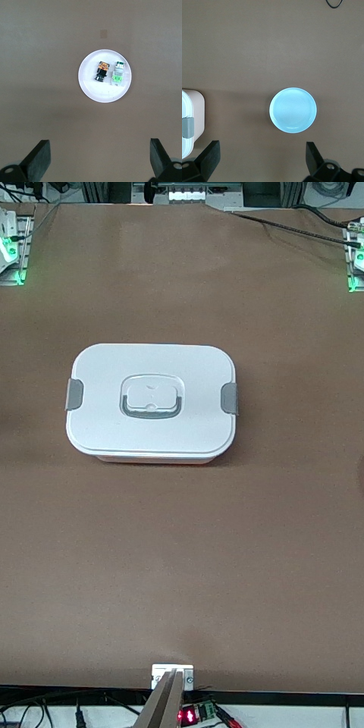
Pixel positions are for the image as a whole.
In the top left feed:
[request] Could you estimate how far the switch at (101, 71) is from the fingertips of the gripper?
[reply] approximately 41.9 centimeters
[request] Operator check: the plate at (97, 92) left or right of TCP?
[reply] left
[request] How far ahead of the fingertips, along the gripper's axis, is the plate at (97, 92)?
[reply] approximately 44.3 centimeters
